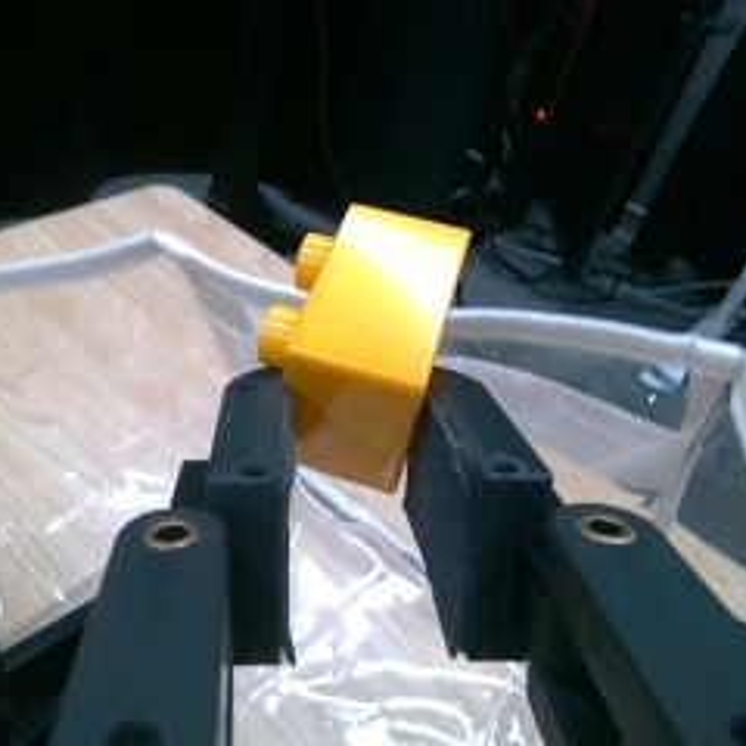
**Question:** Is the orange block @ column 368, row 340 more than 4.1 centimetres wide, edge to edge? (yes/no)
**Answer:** no

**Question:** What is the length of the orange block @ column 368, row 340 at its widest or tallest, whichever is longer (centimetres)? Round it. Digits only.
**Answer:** 5

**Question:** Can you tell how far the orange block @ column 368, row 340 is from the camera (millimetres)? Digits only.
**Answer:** 105

